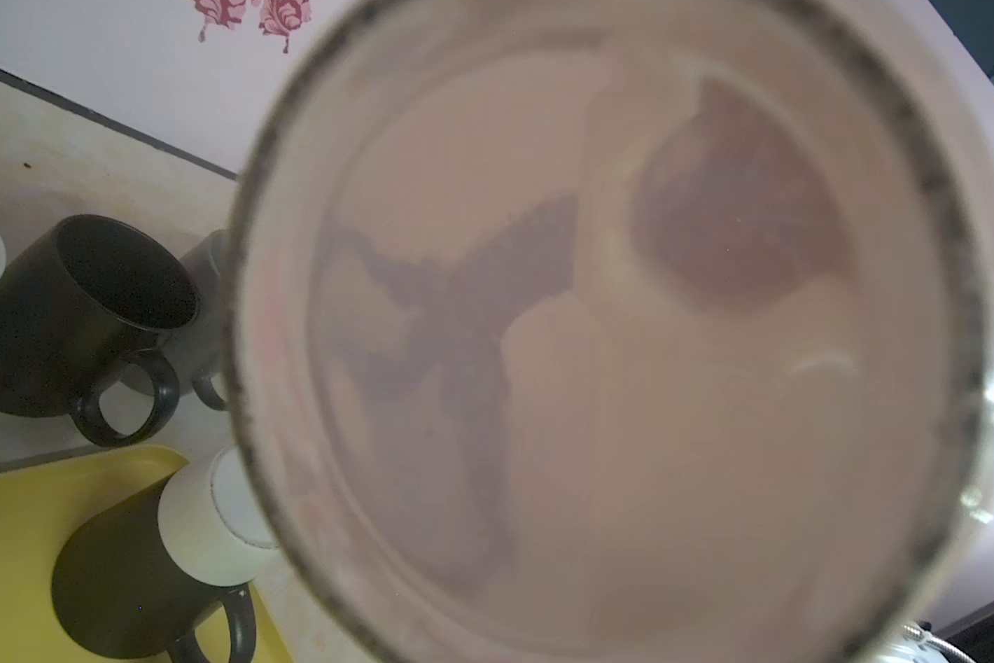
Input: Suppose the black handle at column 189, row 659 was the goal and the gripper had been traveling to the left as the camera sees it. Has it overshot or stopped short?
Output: stopped short
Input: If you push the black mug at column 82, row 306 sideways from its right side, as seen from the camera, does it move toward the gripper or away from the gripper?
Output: away from the gripper
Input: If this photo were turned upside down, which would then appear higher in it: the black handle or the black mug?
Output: the black handle
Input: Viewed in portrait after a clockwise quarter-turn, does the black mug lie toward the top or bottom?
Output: top
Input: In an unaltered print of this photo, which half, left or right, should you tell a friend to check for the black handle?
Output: left
